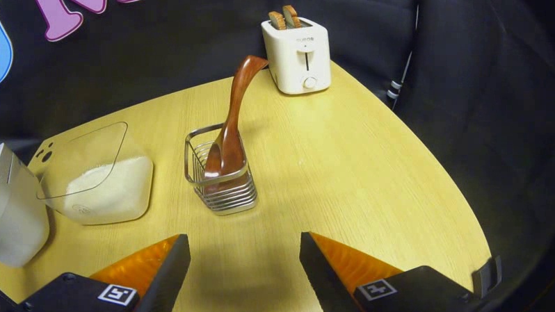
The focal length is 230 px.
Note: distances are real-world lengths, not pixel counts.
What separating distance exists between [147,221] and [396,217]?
14.64 inches

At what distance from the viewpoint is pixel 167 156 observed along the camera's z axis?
0.41 metres

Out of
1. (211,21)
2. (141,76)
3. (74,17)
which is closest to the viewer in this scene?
(74,17)

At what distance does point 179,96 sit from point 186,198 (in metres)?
0.39

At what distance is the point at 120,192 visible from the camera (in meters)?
0.26

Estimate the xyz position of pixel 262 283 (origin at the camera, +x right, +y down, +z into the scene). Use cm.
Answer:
(-1.0, 17.5, 23.0)

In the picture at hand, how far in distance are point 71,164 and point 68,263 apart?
0.23 m

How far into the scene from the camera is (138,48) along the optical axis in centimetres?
41.0

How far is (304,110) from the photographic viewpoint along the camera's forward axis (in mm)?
463

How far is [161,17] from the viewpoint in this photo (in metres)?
0.37

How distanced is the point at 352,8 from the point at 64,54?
785 millimetres

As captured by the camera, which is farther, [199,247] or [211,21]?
[211,21]

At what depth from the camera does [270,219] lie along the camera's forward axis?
0.971ft

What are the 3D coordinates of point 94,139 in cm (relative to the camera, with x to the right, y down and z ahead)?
(-34.5, -3.2, 32.3)

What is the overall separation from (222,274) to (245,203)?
0.375 ft

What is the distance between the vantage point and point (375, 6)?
46.6 centimetres

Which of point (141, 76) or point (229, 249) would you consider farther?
point (141, 76)

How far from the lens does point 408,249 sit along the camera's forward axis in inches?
9.21

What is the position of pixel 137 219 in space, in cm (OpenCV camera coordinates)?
(-22.4, 12.5, 30.3)

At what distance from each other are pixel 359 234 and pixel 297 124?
25.8 cm

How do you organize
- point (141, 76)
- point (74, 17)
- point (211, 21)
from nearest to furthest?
1. point (74, 17)
2. point (211, 21)
3. point (141, 76)

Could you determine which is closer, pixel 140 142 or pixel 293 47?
pixel 293 47

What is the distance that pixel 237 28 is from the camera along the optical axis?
1.586ft
